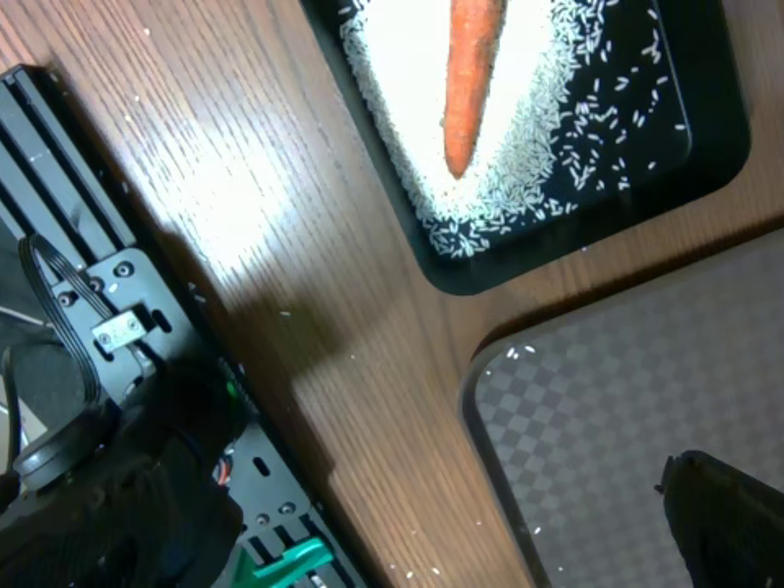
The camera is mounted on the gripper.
In the end effector's own frame, reaching the carrot at x=469, y=74 takes a move of 0.029 metres right, 0.054 metres up and 0.226 metres forward.
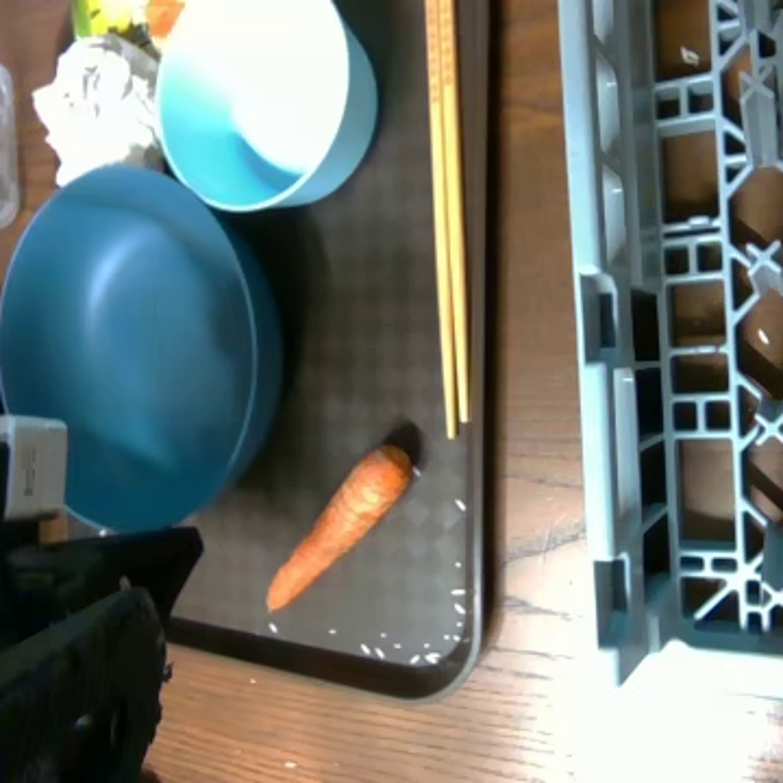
In the end effector's own frame, reaching the light blue cup at x=268, y=83 takes a move of 0.129 metres left, 0.064 metres up and 0.353 metres forward.
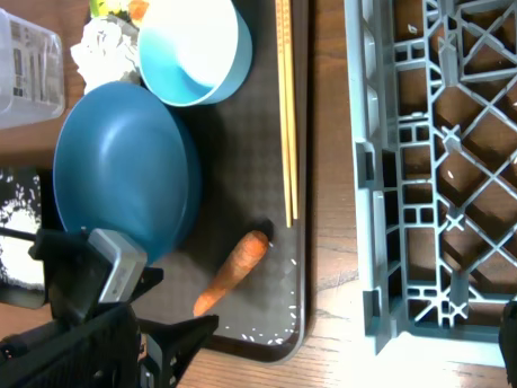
In the end effector's own frame, reaching the light blue cup at x=194, y=40 takes a move of 0.128 metres left, 0.067 metres up and 0.353 metres forward.
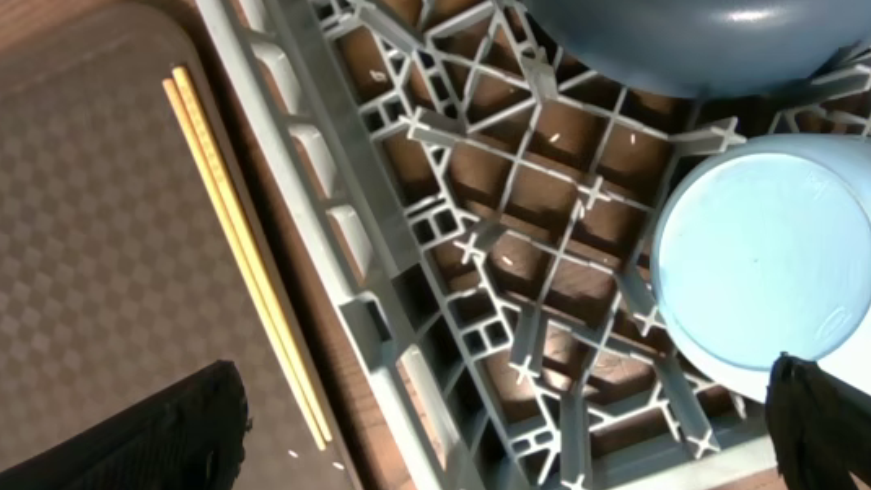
In the end effector's own frame, reaching the chopstick at x=179, y=90 takes a move of 0.189 metres left, 0.008 metres up and 0.241 metres forward.
